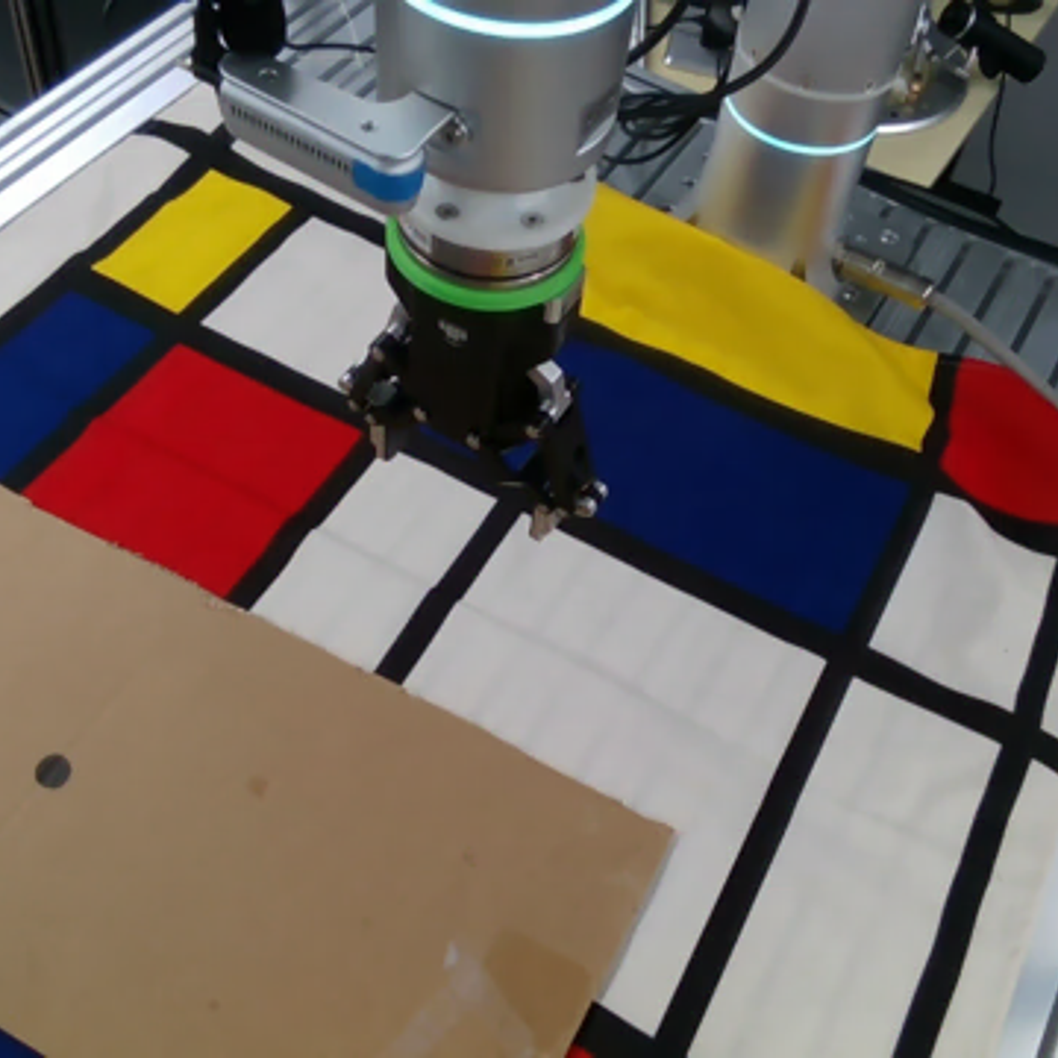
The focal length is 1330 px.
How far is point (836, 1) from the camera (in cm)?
92.4
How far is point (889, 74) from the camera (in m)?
0.982
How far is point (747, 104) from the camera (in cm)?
101.6
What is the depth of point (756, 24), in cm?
97.8
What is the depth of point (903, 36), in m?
0.958
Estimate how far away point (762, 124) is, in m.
1.014
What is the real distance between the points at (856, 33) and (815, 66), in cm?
3.6
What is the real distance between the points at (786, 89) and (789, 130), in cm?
3.4
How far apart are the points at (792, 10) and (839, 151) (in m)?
0.119
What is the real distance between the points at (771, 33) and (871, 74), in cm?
7.9
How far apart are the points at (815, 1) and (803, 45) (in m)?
0.032
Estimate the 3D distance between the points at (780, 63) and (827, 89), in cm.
3.9
